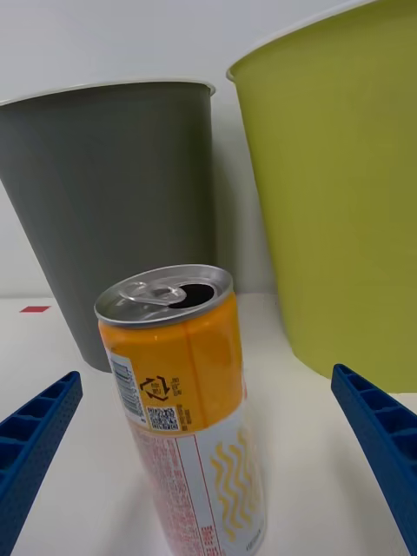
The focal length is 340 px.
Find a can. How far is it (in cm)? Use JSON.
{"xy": [182, 391], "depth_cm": 11.5}
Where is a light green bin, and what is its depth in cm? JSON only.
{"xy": [340, 175], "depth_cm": 18.7}
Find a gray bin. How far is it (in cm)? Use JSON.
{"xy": [114, 201], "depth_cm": 24.0}
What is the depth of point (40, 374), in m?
0.335
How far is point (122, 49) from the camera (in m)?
0.352
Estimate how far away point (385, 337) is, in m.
0.224
